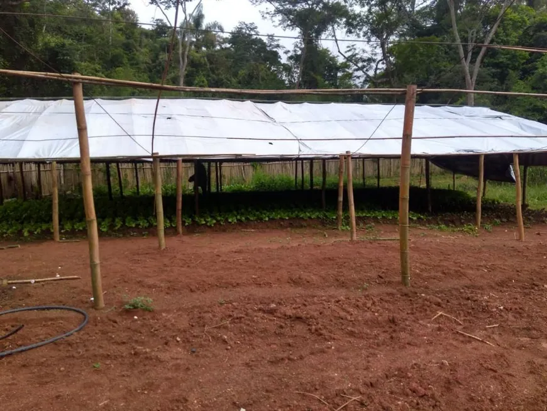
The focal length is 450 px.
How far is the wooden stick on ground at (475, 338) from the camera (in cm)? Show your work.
Endpoints: (455, 330), (495, 345)
Real size ≈ 35.2 cm
Apparent size = √((495 − 455)² + (345 − 330)²) = 43 px
Distance from the camera = focal length × real size / apparent size = 450 × 35.2 / 43 = 368.4 cm
